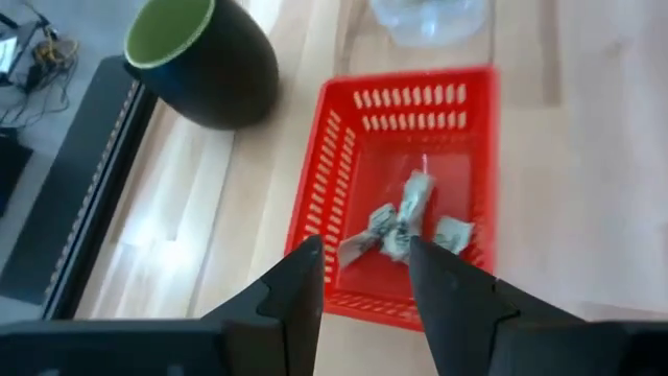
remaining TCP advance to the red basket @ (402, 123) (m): 0.157
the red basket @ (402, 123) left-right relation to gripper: right
